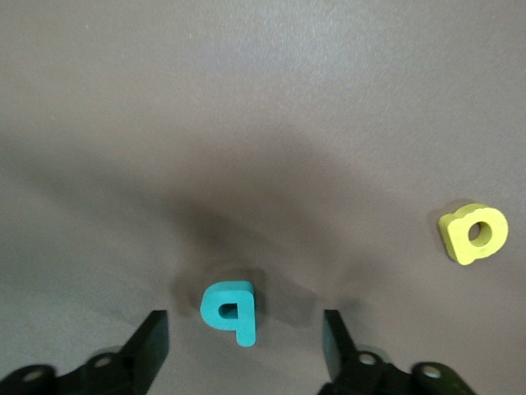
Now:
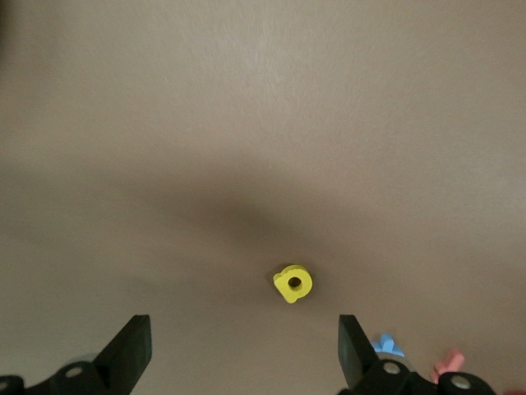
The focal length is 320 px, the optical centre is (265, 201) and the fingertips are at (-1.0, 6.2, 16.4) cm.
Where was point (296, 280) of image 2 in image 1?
[481, 228]
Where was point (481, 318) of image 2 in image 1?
out of view
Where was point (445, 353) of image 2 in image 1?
out of view
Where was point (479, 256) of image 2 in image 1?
out of view
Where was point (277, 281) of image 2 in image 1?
[452, 225]
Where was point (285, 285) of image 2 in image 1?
[464, 233]
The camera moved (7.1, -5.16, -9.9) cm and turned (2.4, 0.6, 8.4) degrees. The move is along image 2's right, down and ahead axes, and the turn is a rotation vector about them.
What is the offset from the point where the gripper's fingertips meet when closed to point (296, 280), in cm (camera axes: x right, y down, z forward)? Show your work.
In image 1: (481, 228)
Lens distortion: small
Without the rotation = (481, 228) rotated by (-2.4, -0.6, -8.4) degrees = (479, 210)
Parallax in x = 479 - 296 = 183 px
Pixels from centre = 479 - 265 = 214 px
Depth = (focal length × move right - pixels from centre × move ahead) / parallax = (320 × 7.1 - 214 × (-9.9)) / 183 = (2272 - (-2118.6)) / 183 = 4390.6 / 183 = 24.0 cm
Right of the camera = (x - centre x) × depth / focal length = (296 - 265) × 24.0 / 320 = 2.3 cm
Down from the camera = (y - centre y) × depth / focal length = (280 - 201) × 24.0 / 320 = 5.9 cm
Offset = (right, down, depth) - fingertips = (2.3, 5.9, 24.0) - (-1.0, 6.2, 16.4) = (3.3, -0.3, 7.6) cm
Between the fingers? no
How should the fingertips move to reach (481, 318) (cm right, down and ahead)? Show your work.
In image 1: out of view, so can't triangulate
Estimated depth ≈ 25.7 cm
Right of the camera ≈ 17.6 cm
Down from the camera ≈ 9.5 cm
Offset = (right, down, depth) - fingertips = (17.6, 9.5, 25.7) - (-1.0, 6.2, 16.4) = (18.6, 3.3, 9.3) cm
Between the fingers? no
